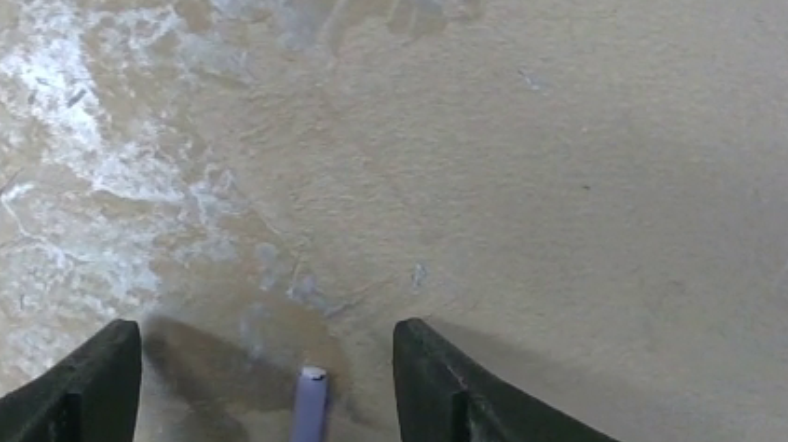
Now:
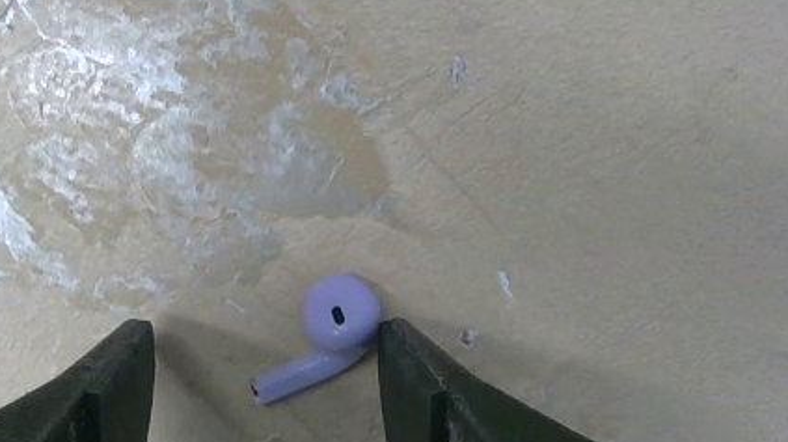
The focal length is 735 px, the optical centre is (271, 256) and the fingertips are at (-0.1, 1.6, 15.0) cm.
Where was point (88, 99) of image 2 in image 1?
[66, 293]
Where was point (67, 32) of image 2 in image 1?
[48, 230]
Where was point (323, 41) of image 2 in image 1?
[291, 247]
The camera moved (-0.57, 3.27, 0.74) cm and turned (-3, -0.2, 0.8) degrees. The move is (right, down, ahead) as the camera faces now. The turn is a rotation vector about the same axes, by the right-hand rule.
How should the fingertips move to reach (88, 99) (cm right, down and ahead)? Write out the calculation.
Match in image 1: (66, 293)
Lens distortion: small
With the camera's turn undone = (66, 293) rotated by (3, 0.2, -0.8) degrees = (69, 257)
Shift in y = 257 - 99 = 158 px
Pixels from centre = 257 - 256 = 1 px
Depth = (focal length · move down - pixels from centre · move ahead) / shift = (735 · 3.27 - 1 · 0.74) / 158 = (2403.45 - 0.74) / 158 = 2402.71 / 158 = 15.2 cm
Right of the camera = (x - centre x) · depth / focal length = (88 - 271) · 15.2 / 735 = -3.8 cm
Down from the camera = (y - centre y) · depth / focal length = (99 - 256) · 15.2 / 735 = -3.2 cm
Offset = (right, down, depth) - fingertips = (-3.8, -3.2, 15.2) - (-0.1, 1.6, 15.0) = (-3.7, -4.8, 0.2) cm
If I closed now, would that point be between the fingertips? no
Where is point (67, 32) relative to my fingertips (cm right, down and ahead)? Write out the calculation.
Match in image 1: (48, 230)
Lens distortion: small
With the camera's turn undone = (48, 230) rotated by (3, 0.2, -0.8) degrees = (49, 195)
Shift in y = 195 - 32 = 163 px
Pixels from centre = 195 - 256 = -61 px
Depth = (focal length · move down - pixels from centre · move ahead) / shift = (735 · 3.27 - (-61) · 0.74) / 163 = (2403.45 - (-45.14)) / 163 = 2448.59 / 163 = 15.0 cm
Right of the camera = (x - centre x) · depth / focal length = (67 - 271) · 15.0 / 735 = -4.2 cm
Down from the camera = (y - centre y) · depth / focal length = (32 - 256) · 15.0 / 735 = -4.6 cm
Offset = (right, down, depth) - fingertips = (-4.2, -4.6, 15.0) - (-0.1, 1.6, 15.0) = (-4.1, -6.2, 0.0) cm
If I closed now, would that point be between the fingertips? no
